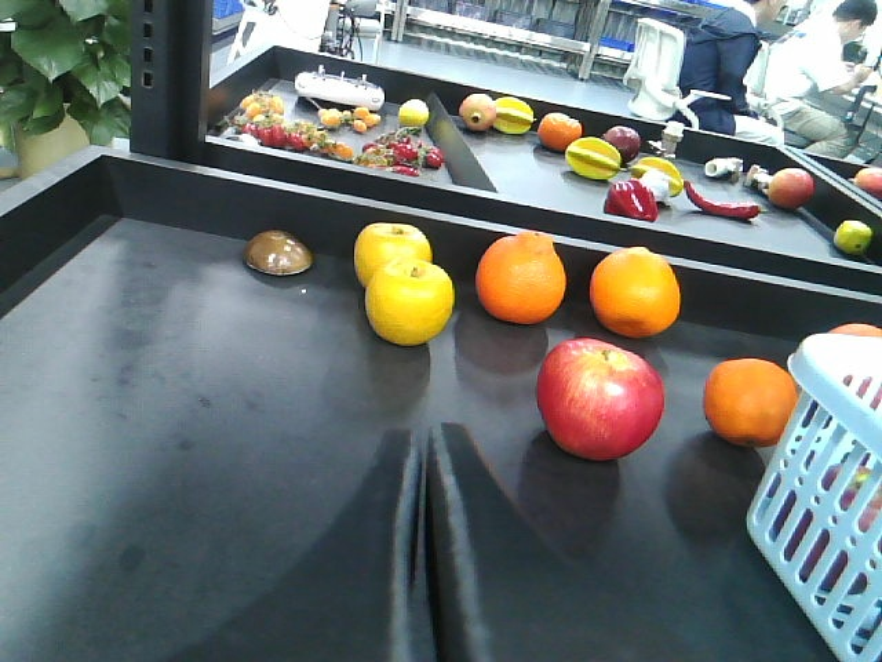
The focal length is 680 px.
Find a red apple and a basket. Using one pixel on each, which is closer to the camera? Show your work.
Red apple: at (791, 186), depth ≈ 132.1 cm
Basket: at (813, 523), depth ≈ 42.9 cm
Comparison: 42.9 < 132.1
Closer to the camera: basket
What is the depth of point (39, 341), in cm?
53.9
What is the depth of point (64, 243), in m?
0.682
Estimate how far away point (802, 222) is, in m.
1.307
